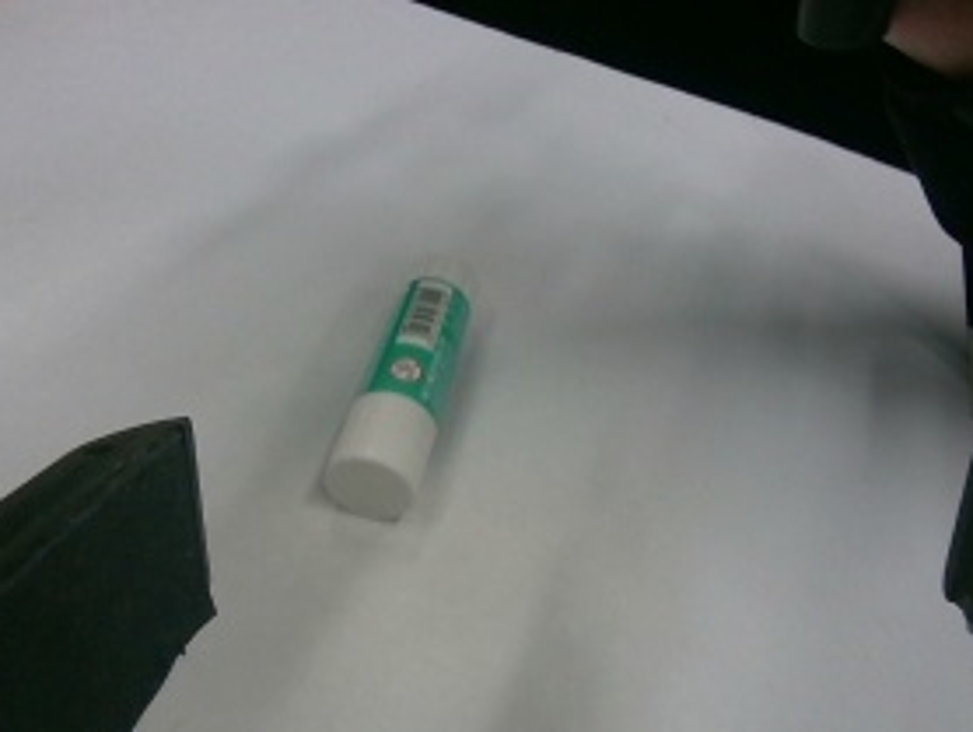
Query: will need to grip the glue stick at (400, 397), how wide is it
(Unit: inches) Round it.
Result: Probably around 1 inch.
